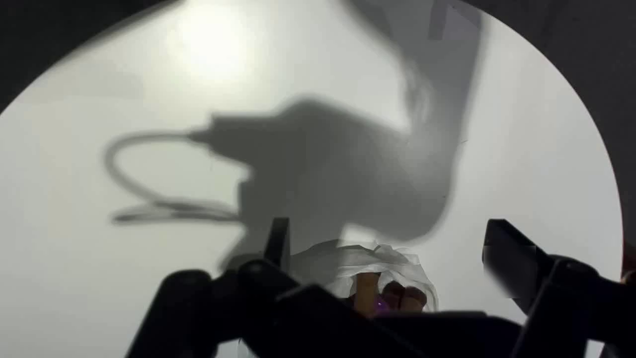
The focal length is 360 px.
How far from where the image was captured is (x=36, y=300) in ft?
1.381

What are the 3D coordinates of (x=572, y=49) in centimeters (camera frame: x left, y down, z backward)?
(-110.5, -57.3, -159.3)

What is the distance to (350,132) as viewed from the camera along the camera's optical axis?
449mm

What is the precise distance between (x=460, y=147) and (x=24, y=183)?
0.514m

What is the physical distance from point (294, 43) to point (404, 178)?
21.7 centimetres

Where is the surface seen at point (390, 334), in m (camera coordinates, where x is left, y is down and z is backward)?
(-0.015, 0.033, -0.078)

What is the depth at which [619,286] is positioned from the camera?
11.2 centimetres

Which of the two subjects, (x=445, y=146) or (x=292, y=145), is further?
(x=445, y=146)

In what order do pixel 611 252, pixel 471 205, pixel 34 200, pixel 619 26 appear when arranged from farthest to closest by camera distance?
1. pixel 619 26
2. pixel 611 252
3. pixel 471 205
4. pixel 34 200

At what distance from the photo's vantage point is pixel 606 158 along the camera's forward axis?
0.541 meters

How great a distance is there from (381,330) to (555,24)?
1.900 m

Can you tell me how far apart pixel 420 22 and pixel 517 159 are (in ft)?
0.773

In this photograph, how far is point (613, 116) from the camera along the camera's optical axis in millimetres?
1720

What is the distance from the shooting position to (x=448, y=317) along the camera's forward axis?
0.096 metres

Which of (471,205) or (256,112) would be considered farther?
(471,205)

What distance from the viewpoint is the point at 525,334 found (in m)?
0.078

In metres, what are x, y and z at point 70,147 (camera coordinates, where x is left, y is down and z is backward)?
(0.266, -0.035, -0.389)

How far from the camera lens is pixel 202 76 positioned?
15.70 inches

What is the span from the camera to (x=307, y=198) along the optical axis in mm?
458

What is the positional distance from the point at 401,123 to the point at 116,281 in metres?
0.396

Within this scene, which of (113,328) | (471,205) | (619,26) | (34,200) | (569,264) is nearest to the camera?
(569,264)

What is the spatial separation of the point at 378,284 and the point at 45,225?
1.325 ft

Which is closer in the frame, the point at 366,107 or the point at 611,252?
the point at 366,107
